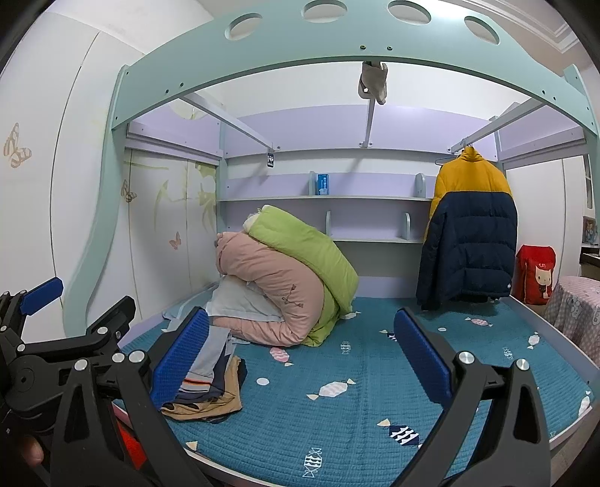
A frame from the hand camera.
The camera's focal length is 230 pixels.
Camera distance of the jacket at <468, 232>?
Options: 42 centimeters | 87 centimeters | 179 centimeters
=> 87 centimeters
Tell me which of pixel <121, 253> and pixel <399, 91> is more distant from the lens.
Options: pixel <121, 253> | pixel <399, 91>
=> pixel <399, 91>
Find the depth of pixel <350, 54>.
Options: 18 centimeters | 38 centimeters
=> 38 centimeters
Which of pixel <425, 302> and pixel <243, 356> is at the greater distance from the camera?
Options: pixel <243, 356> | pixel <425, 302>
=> pixel <425, 302>
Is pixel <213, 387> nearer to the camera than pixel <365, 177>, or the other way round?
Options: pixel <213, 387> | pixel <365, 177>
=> pixel <213, 387>
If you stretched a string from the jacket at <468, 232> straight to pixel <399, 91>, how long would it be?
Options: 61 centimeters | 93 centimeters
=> 93 centimeters
